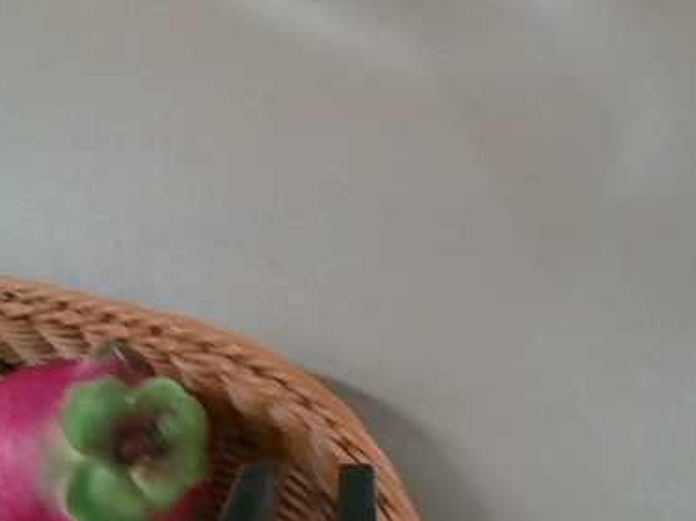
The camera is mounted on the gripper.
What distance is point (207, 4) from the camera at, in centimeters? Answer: 41.1 cm, roughly.
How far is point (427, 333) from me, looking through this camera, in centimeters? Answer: Point (427, 333) sits about 34.5 cm away.
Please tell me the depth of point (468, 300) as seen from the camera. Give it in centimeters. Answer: About 34.4 cm from the camera.
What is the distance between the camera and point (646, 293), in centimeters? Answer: Close to 32.8 cm.
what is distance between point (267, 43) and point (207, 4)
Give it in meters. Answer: Around 0.047 m, point to point.
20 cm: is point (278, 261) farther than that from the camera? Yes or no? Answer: Yes
